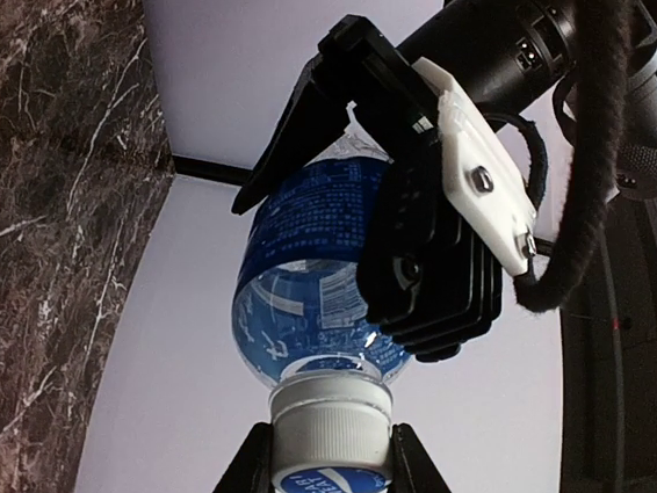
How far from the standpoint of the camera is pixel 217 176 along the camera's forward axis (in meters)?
0.840

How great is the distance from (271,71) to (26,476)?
70.2 centimetres

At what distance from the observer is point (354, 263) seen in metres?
0.107

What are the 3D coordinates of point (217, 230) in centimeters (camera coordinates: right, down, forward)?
(-22.8, -3.3, 79.7)

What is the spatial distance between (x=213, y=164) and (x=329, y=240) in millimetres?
789

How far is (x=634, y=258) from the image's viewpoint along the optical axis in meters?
2.338

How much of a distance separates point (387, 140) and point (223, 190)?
0.750 meters

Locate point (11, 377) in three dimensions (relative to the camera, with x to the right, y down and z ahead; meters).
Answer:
(-0.361, 0.151, 0.335)

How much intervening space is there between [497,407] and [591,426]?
2266 millimetres

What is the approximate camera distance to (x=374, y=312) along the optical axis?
3.37 inches

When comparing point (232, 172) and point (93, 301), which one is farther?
point (232, 172)

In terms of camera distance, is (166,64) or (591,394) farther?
(591,394)

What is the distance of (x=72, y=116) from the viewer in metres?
0.378

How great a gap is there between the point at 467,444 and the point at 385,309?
28.74 inches

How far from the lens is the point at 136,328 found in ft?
2.207

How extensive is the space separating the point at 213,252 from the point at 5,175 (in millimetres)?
497

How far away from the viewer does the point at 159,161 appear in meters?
0.692

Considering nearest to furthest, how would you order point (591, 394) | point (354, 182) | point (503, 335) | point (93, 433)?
1. point (354, 182)
2. point (93, 433)
3. point (503, 335)
4. point (591, 394)

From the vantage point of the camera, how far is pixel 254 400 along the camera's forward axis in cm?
66.1

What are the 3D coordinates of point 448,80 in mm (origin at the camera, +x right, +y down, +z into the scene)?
(34, -47, 103)

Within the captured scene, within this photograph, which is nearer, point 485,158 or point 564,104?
point 485,158

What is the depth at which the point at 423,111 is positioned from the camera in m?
0.125

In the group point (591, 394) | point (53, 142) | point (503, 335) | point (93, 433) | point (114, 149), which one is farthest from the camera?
point (591, 394)
